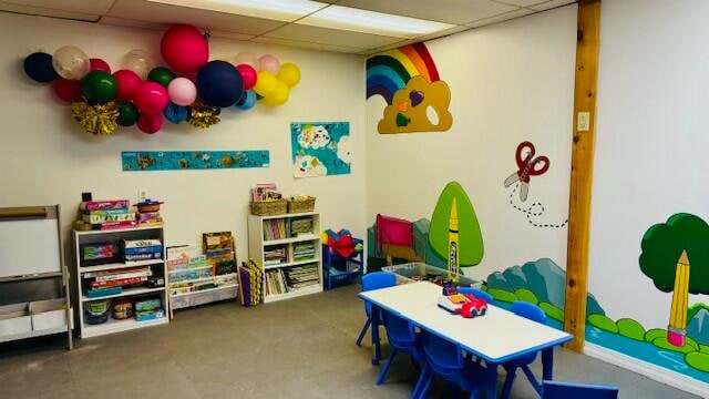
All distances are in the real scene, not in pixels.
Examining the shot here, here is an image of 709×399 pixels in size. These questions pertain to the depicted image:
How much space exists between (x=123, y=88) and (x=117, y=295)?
1911mm

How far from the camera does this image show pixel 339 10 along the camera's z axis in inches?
166

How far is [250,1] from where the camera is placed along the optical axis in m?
3.99

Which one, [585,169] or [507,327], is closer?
[507,327]

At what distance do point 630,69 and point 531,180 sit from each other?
121 cm

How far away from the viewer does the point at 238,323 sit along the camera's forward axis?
189 inches

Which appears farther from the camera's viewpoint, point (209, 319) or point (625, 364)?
point (209, 319)

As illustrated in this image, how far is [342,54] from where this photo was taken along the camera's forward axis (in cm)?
612

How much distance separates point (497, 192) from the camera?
15.5ft

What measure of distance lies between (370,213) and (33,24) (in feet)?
13.6

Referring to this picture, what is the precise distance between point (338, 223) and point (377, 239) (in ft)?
1.84

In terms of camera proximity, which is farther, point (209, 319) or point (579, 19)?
point (209, 319)

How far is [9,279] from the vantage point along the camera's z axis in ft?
13.1

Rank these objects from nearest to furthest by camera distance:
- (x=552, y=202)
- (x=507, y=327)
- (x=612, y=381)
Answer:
(x=507, y=327) → (x=612, y=381) → (x=552, y=202)

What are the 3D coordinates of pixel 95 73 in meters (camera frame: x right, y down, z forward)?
(-2.22, -1.08, 4.13)

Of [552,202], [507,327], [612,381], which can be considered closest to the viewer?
[507,327]

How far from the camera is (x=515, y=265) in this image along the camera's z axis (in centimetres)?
460

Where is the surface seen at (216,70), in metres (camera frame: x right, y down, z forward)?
(-1.30, -1.22, 4.55)

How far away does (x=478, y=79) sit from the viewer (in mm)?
4848

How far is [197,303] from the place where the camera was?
17.1 ft

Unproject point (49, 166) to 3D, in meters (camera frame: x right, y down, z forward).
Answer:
(-2.85, -0.31, 4.50)

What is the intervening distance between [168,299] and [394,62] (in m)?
3.70

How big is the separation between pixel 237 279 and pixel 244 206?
0.84 meters
